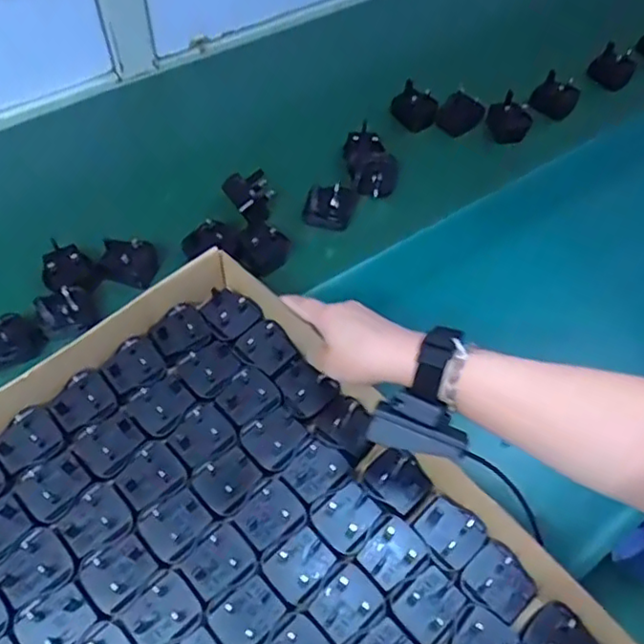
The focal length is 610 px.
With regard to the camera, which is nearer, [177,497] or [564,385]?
[564,385]

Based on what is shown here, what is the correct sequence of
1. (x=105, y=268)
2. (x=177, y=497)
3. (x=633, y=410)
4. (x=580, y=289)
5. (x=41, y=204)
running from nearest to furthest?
(x=633, y=410)
(x=177, y=497)
(x=105, y=268)
(x=41, y=204)
(x=580, y=289)

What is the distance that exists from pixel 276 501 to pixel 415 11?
36.15 inches

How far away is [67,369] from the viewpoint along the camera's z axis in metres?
0.530

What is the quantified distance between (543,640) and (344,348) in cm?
25.2

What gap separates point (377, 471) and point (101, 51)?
60.7cm

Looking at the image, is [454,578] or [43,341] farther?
[43,341]

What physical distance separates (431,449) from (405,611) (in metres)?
0.121

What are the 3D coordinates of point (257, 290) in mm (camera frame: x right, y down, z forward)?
(-58, -28, 554)

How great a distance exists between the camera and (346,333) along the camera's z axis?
46.6 centimetres

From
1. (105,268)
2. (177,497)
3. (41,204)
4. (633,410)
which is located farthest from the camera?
(41,204)

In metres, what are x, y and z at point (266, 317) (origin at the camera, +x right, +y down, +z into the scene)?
(-0.052, -0.004, 0.567)

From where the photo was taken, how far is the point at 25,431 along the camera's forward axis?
0.492 meters

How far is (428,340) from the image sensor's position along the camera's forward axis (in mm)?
435

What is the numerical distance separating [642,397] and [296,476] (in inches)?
10.09

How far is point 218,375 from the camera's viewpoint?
0.529 m

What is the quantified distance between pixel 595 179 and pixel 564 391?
592mm

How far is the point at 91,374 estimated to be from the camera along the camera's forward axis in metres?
0.522

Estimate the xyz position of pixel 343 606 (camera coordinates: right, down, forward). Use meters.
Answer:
(0.016, 0.205, 0.442)

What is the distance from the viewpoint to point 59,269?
1.930ft

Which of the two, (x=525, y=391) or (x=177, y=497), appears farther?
(x=177, y=497)

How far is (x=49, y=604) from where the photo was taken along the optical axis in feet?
1.416

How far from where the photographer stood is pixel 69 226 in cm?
75.2
